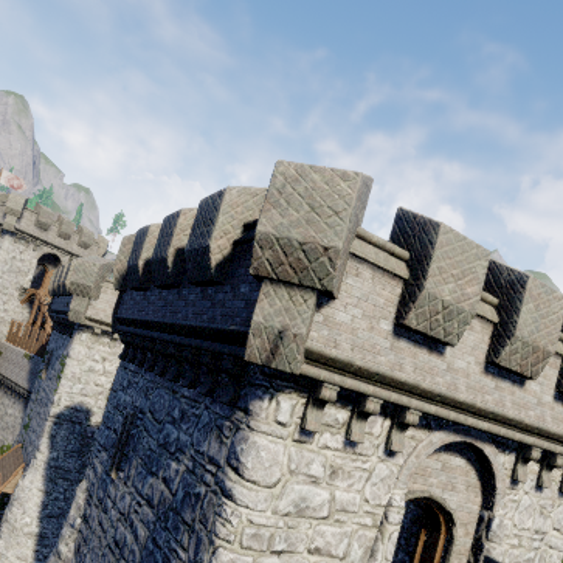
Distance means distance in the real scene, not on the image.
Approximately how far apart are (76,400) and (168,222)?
1639cm

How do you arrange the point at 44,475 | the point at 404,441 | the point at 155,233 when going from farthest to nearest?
the point at 44,475, the point at 155,233, the point at 404,441

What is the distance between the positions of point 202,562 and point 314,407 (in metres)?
3.17

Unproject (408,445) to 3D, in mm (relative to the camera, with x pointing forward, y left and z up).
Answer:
(9406, -2459, -3212)

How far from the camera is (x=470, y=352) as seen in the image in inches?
379

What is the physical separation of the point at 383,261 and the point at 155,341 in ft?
22.9

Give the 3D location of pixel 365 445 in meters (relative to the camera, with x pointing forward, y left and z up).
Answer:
(8.86, -1.53, -3.03)

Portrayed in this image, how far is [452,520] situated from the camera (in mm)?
10322

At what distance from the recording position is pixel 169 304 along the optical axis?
11.9 meters

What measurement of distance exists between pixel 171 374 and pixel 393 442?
519 centimetres

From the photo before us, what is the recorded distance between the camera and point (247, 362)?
25.8 feet

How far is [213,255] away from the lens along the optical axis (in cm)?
942

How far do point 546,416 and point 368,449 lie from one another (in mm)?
4676

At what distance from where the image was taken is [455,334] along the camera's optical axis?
891 cm

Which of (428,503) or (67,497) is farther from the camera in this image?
(67,497)

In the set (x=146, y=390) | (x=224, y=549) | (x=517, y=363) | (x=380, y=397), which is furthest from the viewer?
(x=146, y=390)

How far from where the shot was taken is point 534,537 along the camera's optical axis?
37.5 ft

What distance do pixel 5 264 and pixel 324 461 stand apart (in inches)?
1787

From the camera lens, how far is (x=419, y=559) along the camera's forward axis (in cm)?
1156

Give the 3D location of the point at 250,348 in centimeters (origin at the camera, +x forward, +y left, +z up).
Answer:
(771, 50, -107)

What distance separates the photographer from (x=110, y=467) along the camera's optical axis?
42.2ft

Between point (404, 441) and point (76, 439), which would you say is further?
point (76, 439)

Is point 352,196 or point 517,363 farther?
point 517,363
